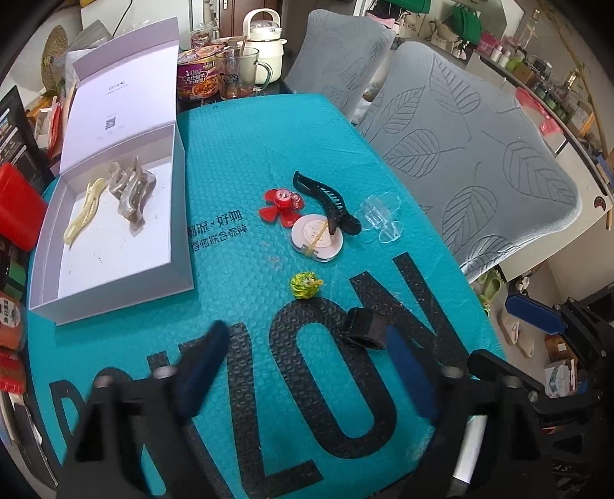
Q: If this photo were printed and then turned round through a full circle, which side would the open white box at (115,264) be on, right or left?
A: left
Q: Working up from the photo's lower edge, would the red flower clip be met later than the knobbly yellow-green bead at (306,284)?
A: yes
